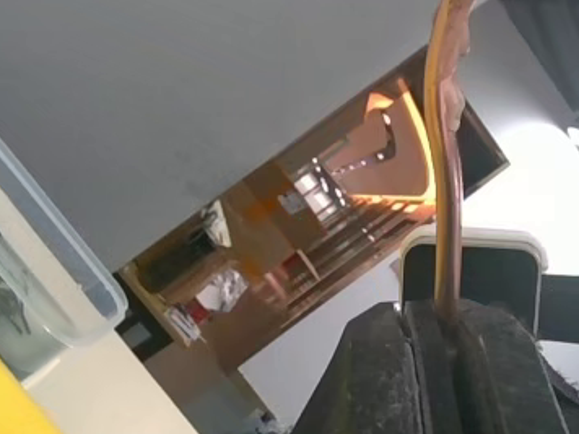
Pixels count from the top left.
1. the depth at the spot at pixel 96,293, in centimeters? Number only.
53.0
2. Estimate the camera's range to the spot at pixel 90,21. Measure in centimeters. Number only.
77.5
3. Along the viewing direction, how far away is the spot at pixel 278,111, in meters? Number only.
1.016
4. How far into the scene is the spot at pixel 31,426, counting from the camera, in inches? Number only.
14.5
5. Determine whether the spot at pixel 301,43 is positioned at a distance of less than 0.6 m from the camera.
No.
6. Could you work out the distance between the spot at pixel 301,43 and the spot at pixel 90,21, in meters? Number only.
0.290
